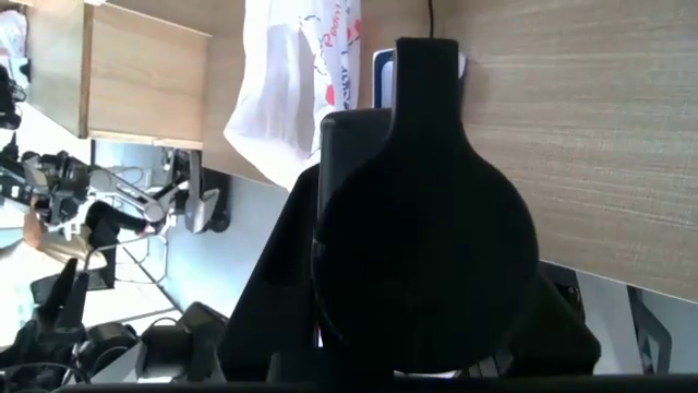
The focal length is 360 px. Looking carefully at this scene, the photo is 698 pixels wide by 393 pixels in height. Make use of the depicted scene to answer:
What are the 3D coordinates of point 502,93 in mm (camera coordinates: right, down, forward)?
(169, -111, 389)

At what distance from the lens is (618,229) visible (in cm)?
31.9

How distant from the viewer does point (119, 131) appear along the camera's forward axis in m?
0.813

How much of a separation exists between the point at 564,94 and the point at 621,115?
0.172ft

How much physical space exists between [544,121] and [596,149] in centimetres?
5.4

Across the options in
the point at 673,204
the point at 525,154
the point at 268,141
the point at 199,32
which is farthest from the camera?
the point at 199,32

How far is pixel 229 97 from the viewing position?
0.827 metres

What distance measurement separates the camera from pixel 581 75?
0.337 metres

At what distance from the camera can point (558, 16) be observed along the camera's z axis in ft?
1.148

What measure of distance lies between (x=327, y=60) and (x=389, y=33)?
11.1 cm

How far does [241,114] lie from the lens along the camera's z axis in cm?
62.2

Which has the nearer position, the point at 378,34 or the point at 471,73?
the point at 471,73

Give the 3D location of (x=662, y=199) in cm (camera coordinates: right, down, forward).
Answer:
(26.5, 0.4, 29.8)

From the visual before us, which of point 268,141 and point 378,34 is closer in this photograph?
point 378,34

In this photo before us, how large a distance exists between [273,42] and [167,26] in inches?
15.99

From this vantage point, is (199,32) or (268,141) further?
(199,32)

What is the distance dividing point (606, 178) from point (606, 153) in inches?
0.91

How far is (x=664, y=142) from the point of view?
0.297m

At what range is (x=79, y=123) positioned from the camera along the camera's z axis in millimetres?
755

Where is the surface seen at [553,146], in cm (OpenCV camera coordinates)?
(20.5, -4.8, 35.5)

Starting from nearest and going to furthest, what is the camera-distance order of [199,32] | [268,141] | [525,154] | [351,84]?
[525,154] → [351,84] → [268,141] → [199,32]

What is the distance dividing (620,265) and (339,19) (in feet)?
1.370

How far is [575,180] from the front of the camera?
34.2 cm
